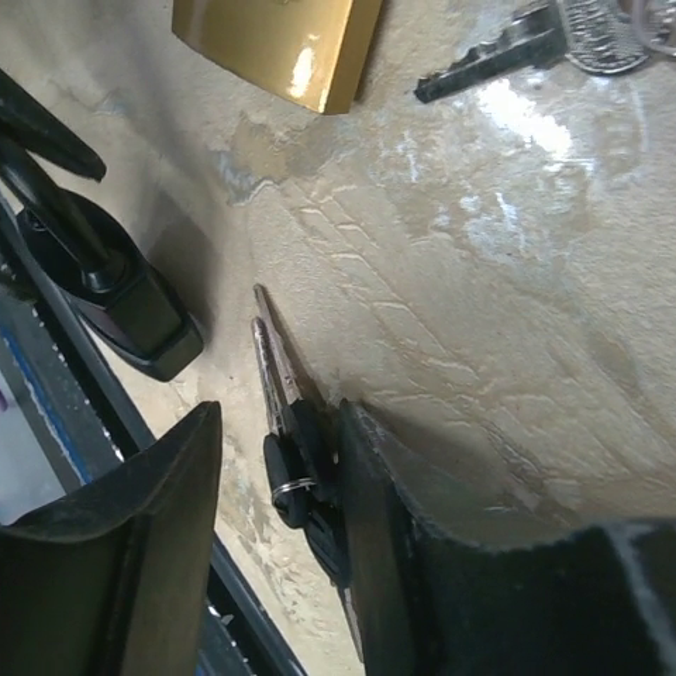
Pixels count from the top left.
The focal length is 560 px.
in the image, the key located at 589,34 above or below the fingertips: above
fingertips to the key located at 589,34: 10 centimetres
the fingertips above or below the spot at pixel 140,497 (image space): above
